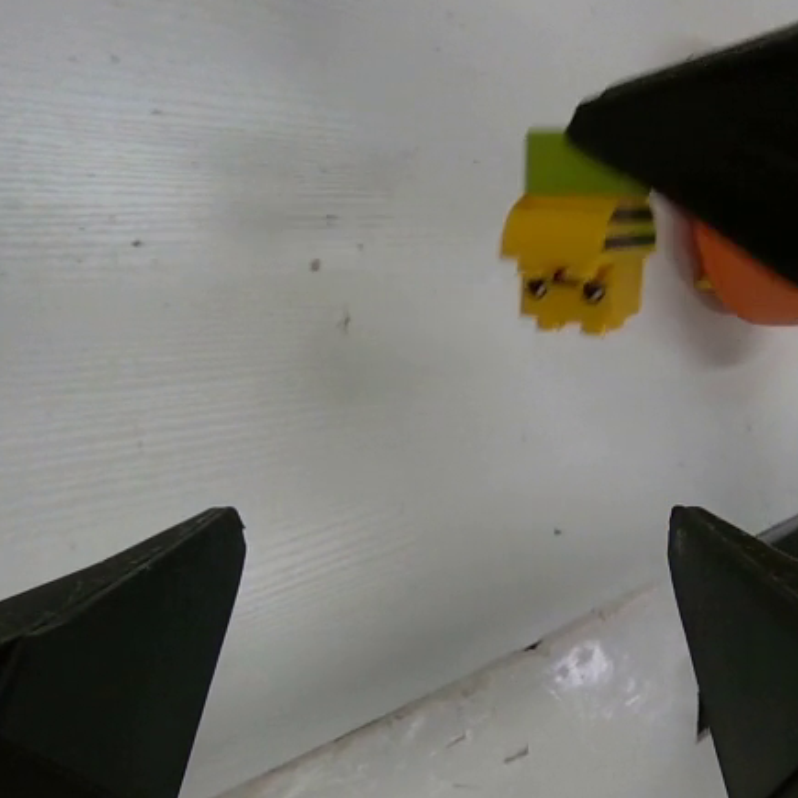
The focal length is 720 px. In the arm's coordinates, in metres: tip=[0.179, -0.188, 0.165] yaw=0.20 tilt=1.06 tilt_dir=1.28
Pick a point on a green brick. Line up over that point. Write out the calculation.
Green brick: pixel (560, 169)
Spot straight below the gripper: (193, 485)
Error right in the picture ≈ 0.069 m
Error up in the picture ≈ 0.099 m
Picture right, in the arm's axes = (cos(yaw), sin(yaw)) = (cos(0.20), sin(0.20)) = (0.980, 0.199)
Picture up, in the arm's axes = (-sin(yaw), cos(yaw)) = (-0.199, 0.980)
Move = error right × picture right + error up × picture up = 0.069 × (0.980, 0.199) + 0.099 × (-0.199, 0.980) = (0.048, 0.111) m
New position = tip + move = (0.179, -0.188) + (0.048, 0.111) = (0.227, -0.077) m
Distance to move = √(0.048² + 0.111²) = 0.121 m
Already lined up (within 0.02 m)? 0.121 ≥ 0.02, so no
